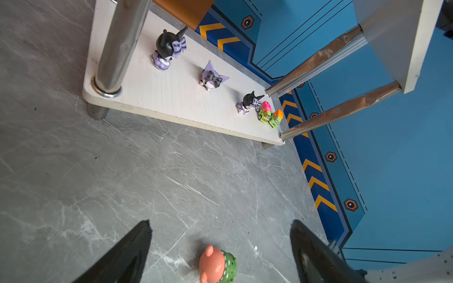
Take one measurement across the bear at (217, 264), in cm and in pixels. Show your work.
True span ≈ 6.1 cm
Endpoints: (199, 264), (236, 264)
Span in the image = 236 - 199 = 37 px
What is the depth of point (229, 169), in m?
0.383
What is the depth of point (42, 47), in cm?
21.3
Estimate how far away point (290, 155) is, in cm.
67.3
